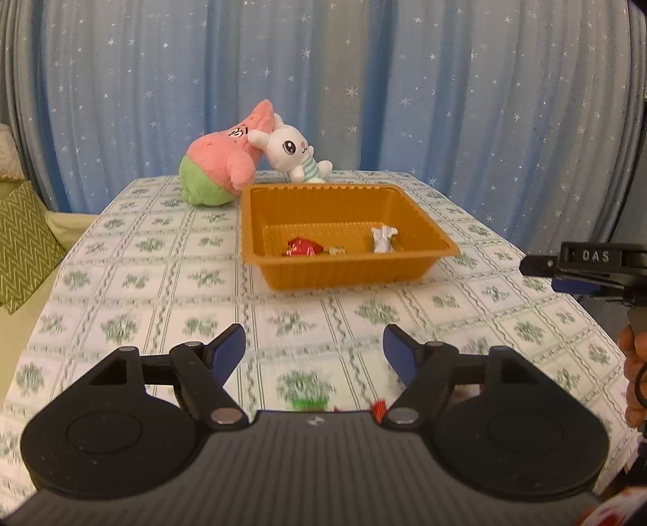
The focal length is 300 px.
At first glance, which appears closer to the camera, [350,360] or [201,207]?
[350,360]

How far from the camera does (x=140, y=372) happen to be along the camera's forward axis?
73 millimetres

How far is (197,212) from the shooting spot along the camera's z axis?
0.534 meters

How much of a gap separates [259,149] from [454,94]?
66.3cm

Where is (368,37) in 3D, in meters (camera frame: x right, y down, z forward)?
(0.140, -0.569, 0.624)

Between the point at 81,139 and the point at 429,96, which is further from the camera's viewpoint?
the point at 81,139

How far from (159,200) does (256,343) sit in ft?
1.442

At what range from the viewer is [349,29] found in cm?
61.5

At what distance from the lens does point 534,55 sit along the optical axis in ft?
1.935

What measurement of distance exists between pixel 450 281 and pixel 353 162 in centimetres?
51.4

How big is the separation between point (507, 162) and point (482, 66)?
33.0cm

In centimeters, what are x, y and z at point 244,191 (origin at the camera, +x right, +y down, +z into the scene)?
(-11.0, -10.1, 45.5)

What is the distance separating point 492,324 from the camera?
335 mm

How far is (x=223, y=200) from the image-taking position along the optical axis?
53.6cm

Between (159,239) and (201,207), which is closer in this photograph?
(159,239)

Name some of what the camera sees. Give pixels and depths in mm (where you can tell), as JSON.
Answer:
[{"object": "red wrapper", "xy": [303, 248]}, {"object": "white bunny", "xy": [293, 156], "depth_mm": 567}, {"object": "silver packet", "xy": [382, 239], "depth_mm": 444}, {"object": "small yellow sweet", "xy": [337, 251]}, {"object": "orange tray", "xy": [344, 271], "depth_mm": 355}, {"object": "pink plush", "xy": [220, 166], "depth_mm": 499}]

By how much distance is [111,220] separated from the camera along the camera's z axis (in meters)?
0.485

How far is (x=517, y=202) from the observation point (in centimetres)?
86.9
